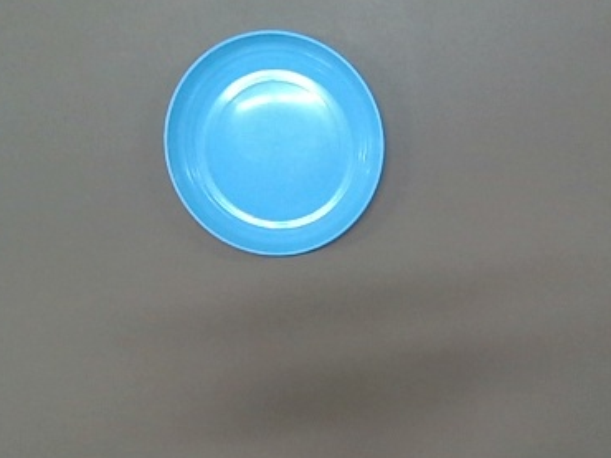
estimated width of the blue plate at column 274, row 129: 20 cm
